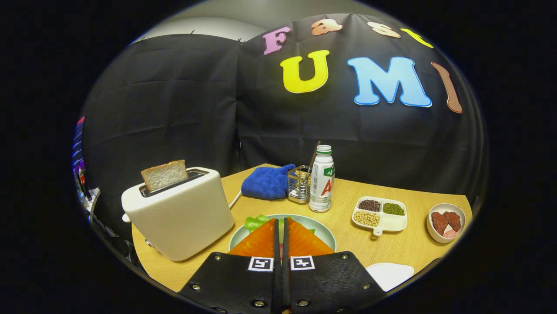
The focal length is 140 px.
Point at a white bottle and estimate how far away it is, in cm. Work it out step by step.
Location: (322, 179)
Edges: (310, 177), (333, 179)
Span in pixels = √((333 − 310)² + (179 − 177)²) = 23 px
True span ≈ 5.9 cm
Distance = focal length × true span ÷ span in pixels = 140 × 5.9 ÷ 23 = 35.9 cm
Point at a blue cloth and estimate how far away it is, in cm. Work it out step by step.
Location: (268, 181)
Edges: (241, 185), (287, 181)
Span in pixels = √((287 − 241)² + (185 − 181)²) = 46 px
True span ≈ 15.8 cm
Distance = focal length × true span ÷ span in pixels = 140 × 15.8 ÷ 46 = 48.1 cm
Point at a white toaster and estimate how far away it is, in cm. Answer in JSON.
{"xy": [183, 214], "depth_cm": 18.3}
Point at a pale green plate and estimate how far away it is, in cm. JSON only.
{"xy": [325, 233], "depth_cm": 24.9}
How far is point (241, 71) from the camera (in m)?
0.91
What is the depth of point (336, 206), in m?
0.39
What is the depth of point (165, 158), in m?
0.69
